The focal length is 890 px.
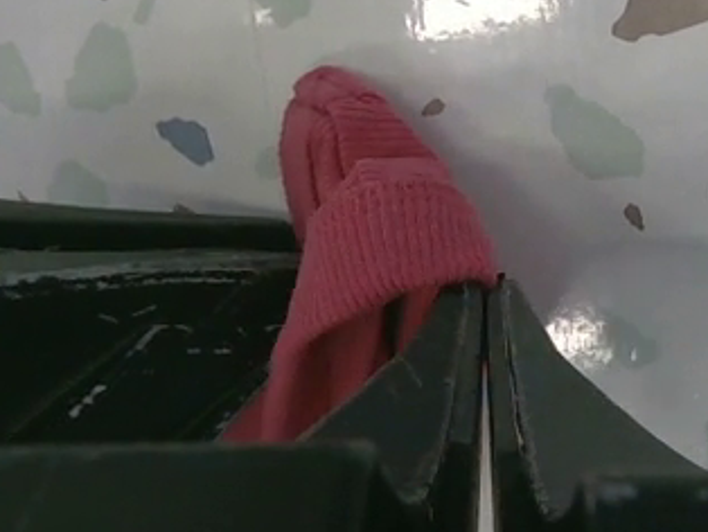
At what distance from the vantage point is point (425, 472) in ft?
0.240

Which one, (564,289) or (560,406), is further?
(564,289)

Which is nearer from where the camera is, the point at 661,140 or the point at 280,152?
the point at 661,140

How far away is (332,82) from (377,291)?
57mm

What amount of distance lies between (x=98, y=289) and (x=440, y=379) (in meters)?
0.073

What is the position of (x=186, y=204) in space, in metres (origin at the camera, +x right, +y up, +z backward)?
(-0.038, 0.015, -0.213)

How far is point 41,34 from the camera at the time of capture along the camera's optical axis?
22.1cm

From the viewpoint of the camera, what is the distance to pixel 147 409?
16.4 centimetres

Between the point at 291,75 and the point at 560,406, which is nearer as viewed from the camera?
the point at 560,406

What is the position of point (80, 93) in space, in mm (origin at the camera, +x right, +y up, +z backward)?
(-64, 41, -220)

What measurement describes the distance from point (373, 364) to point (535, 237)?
44mm

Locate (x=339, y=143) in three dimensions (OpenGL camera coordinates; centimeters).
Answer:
(-0.2, 2.2, -16.3)

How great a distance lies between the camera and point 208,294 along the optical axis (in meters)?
0.163

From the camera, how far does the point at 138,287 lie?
15.5 centimetres

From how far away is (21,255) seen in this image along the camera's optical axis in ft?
0.491

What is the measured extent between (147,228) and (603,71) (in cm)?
9.1

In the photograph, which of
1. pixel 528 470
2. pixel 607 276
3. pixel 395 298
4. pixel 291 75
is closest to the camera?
pixel 528 470

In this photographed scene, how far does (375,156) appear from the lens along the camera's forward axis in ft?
0.531

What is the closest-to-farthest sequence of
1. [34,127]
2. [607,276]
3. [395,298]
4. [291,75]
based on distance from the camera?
[395,298] → [607,276] → [291,75] → [34,127]

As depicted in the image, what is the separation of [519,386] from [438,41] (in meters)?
0.095

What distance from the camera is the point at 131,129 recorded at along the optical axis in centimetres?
21.5

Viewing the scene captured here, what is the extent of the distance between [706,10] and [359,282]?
77 millimetres

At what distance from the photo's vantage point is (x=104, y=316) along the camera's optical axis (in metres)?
0.154
